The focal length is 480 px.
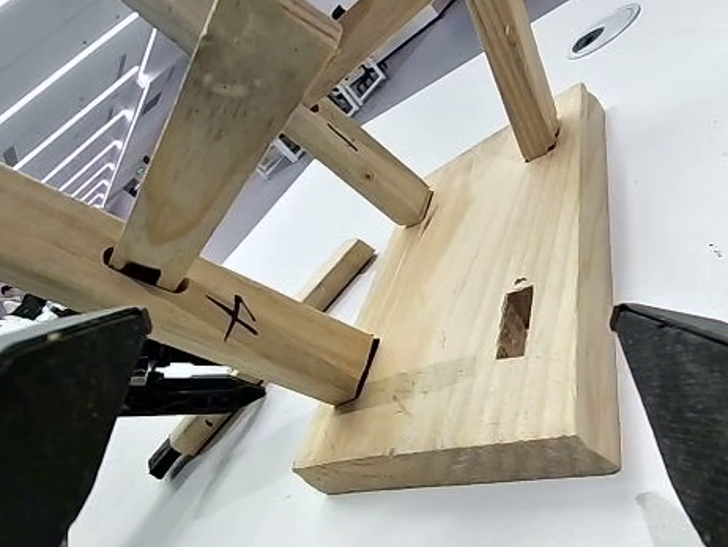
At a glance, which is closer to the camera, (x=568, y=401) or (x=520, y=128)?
(x=568, y=401)

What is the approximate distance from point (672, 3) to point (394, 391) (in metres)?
0.312

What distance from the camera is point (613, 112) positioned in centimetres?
27.3

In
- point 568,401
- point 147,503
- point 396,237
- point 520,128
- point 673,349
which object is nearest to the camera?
point 673,349

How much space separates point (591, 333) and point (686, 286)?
0.038 metres

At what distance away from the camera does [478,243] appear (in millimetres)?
230

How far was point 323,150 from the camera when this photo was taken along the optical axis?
289 millimetres

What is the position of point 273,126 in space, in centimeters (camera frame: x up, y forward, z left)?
(4.2, 13.8, 2.6)

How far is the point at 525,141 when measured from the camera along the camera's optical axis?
0.801 ft

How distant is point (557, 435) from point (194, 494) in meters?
0.280

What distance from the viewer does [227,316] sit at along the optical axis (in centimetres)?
19.1

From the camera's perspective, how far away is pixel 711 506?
0.069 meters

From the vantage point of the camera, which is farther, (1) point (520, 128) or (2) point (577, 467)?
(1) point (520, 128)

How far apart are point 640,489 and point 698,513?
0.205 ft

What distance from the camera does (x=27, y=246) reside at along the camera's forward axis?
0.537ft

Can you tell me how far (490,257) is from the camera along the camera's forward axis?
0.213 metres

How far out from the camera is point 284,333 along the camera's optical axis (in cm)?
20.4

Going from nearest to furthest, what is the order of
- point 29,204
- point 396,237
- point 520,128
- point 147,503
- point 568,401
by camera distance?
point 568,401 < point 29,204 < point 520,128 < point 396,237 < point 147,503

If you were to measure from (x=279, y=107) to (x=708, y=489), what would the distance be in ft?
0.412

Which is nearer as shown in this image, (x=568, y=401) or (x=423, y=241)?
(x=568, y=401)

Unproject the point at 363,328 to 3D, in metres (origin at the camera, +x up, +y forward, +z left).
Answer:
(-0.029, 0.252, 0.000)

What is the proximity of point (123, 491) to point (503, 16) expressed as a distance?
47.7cm

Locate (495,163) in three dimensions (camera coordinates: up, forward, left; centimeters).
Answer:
(6.4, 27.8, -7.6)
